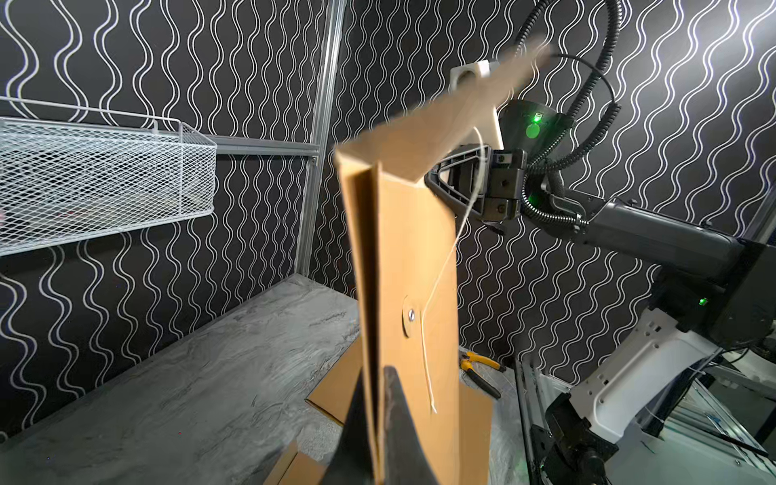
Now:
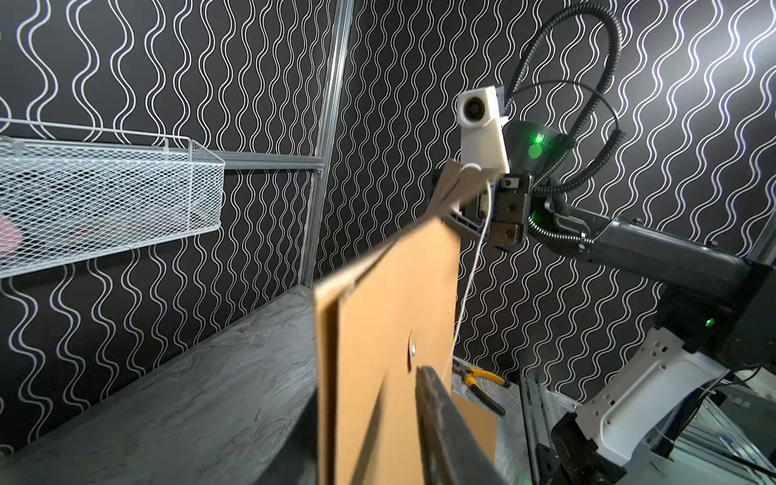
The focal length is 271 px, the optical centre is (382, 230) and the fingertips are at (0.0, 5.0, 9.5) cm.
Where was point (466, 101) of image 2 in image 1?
[459, 75]
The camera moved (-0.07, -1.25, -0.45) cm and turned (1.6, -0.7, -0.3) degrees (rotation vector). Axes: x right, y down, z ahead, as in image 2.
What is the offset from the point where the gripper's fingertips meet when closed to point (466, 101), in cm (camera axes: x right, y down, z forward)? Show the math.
Same point in image 1: (459, 75)
Lens distortion: small, but non-square pixels can throw off triangulation
Depth by eye ≈ 27.8 cm
Right of the camera ≈ 8.6 cm
Down from the camera ≈ -12.3 cm
From the fingertips = (right, down, depth) - fingertips = (8.6, -12.3, 27.8) - (0.0, 5.0, 9.5) = (8.6, -17.3, 18.3) cm
Between the fingers? no
